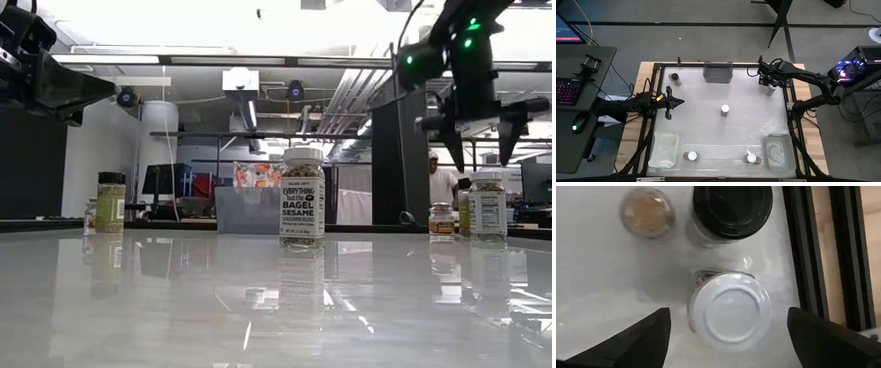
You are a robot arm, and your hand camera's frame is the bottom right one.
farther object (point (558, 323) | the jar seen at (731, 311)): point (558, 323)
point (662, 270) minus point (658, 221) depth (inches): 2.1
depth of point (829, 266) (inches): 9.5
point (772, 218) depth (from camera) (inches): 9.1
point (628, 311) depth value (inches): 8.3
